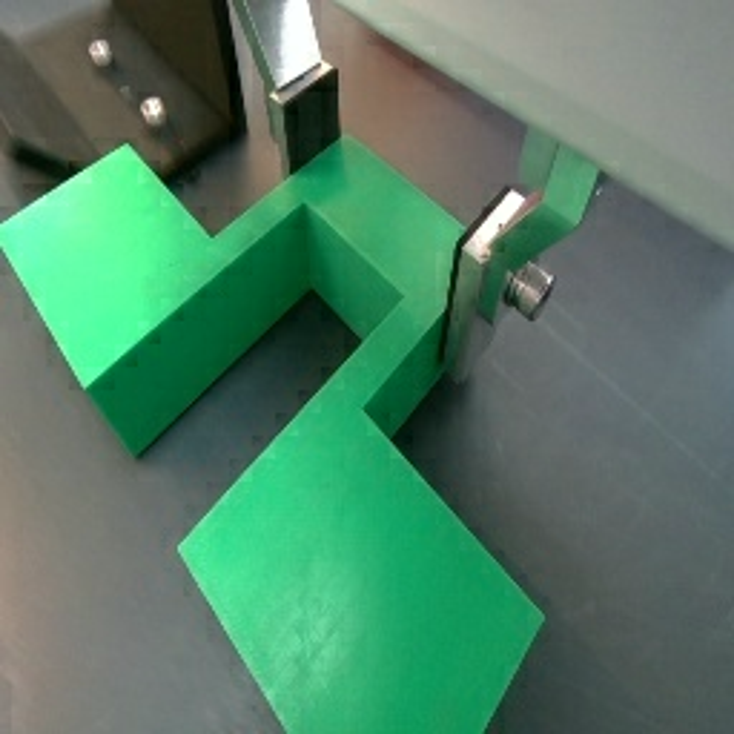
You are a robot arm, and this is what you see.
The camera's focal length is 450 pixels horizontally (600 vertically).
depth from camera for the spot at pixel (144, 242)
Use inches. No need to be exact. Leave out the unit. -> 6
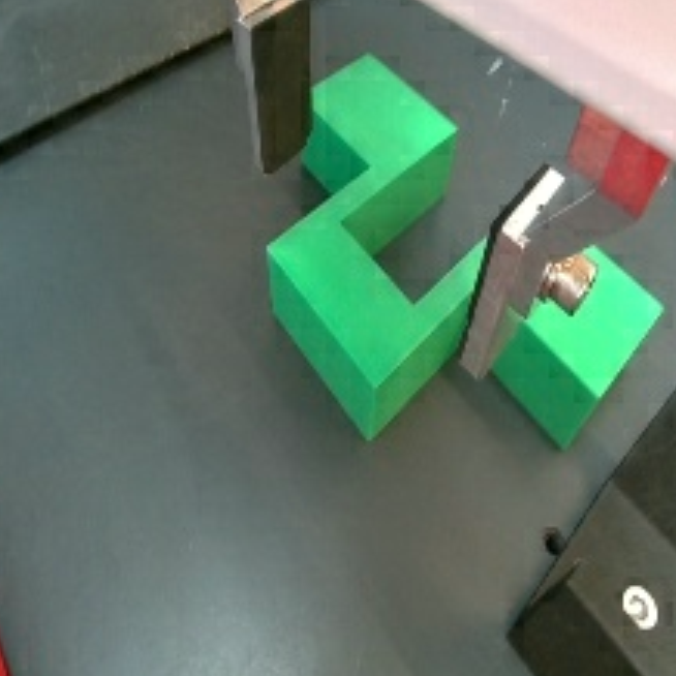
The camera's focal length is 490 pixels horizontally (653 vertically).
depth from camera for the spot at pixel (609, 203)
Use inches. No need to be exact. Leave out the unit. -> 4
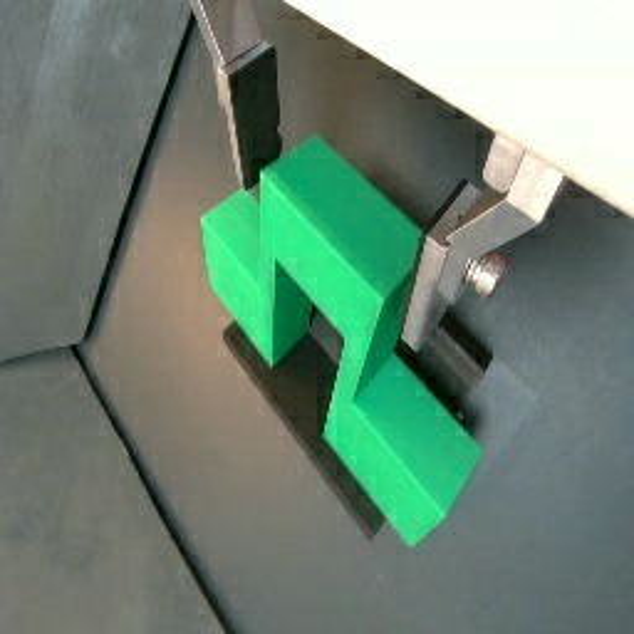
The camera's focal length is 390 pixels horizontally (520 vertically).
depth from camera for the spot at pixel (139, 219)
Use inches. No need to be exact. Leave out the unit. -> 13
